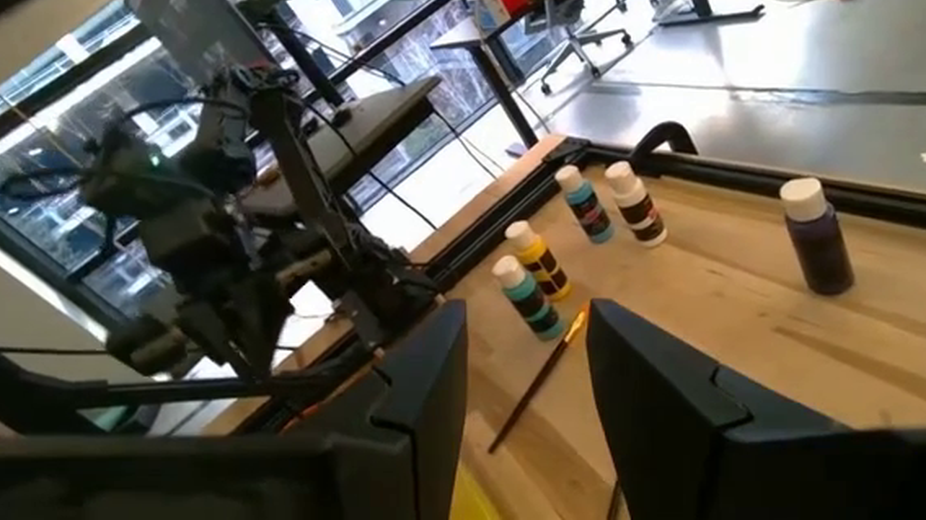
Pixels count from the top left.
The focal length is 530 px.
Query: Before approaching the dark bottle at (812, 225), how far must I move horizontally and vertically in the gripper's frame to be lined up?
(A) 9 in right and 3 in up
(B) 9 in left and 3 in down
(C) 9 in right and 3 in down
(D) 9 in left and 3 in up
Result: C
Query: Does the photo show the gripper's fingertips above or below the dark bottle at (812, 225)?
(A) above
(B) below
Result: B
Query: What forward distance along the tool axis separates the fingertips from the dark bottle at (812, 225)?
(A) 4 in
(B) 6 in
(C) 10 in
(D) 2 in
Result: C
